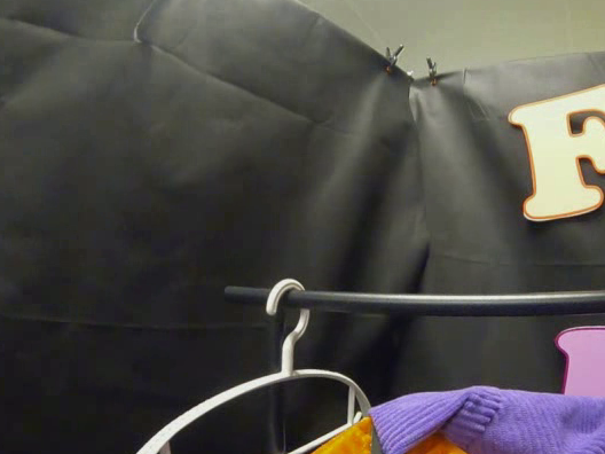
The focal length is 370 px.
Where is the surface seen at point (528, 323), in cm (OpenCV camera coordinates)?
(40.1, 19.9, 54.7)

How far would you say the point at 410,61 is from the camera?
920 millimetres

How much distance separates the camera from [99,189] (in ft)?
1.20

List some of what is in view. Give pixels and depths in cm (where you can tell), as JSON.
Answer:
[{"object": "black rail", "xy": [516, 298], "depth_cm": 20.0}, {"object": "purple knit sweater", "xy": [573, 435]}]

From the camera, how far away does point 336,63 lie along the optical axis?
2.296 ft

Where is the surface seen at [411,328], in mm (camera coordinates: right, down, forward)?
(221, 240, 708)

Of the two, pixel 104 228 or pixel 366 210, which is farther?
pixel 366 210

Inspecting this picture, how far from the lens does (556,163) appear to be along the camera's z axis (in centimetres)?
58.8

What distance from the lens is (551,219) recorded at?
0.57 m

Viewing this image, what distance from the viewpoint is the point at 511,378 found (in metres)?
0.53

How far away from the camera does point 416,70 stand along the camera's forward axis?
939 millimetres

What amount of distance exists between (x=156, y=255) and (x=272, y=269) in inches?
6.52

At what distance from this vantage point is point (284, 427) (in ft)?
0.89

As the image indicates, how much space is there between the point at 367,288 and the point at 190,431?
1.279 ft

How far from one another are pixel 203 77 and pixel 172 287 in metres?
0.33

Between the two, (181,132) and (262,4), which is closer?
(181,132)

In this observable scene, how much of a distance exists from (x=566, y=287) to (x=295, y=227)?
0.48m

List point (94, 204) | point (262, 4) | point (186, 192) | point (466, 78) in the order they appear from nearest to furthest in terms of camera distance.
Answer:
point (94, 204), point (186, 192), point (262, 4), point (466, 78)
